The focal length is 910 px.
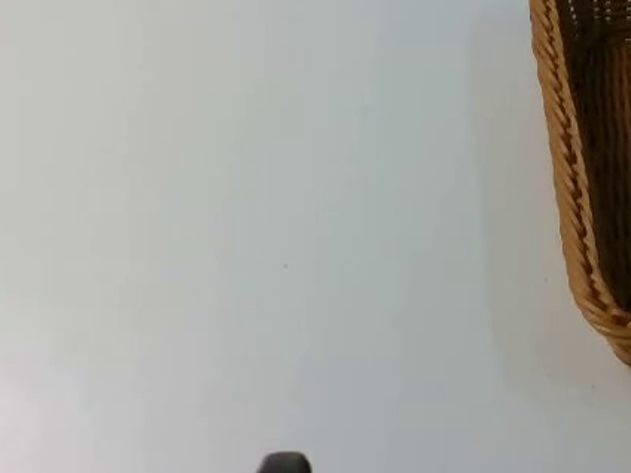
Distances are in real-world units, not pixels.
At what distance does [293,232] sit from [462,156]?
0.380ft

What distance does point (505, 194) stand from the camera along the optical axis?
1.747 feet

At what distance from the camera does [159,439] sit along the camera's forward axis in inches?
17.61

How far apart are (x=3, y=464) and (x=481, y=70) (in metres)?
0.375

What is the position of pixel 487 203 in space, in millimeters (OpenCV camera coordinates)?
(100, -20, 529)

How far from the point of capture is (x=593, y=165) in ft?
1.731

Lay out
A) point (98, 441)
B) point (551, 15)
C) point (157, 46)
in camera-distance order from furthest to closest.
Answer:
point (157, 46), point (551, 15), point (98, 441)

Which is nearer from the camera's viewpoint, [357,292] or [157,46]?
[357,292]

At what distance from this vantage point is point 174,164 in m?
0.568

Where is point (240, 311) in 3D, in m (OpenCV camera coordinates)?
(-0.040, 0.041, 0.493)

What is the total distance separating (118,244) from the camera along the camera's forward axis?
52.9cm

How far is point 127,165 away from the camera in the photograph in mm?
570

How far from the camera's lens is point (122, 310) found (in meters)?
0.499

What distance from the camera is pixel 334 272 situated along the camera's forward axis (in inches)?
19.87

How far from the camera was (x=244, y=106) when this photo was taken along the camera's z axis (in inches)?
23.54

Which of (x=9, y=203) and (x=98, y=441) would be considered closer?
(x=98, y=441)

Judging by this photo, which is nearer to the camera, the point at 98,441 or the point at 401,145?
the point at 98,441

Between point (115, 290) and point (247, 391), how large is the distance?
3.99 inches

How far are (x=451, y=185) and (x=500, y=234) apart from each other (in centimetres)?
4.6

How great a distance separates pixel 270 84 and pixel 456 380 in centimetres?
25.3

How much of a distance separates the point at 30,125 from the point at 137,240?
0.422 feet

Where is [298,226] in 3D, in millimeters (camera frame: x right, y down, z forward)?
(-10, -6, 528)

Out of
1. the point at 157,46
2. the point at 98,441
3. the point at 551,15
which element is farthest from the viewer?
the point at 157,46
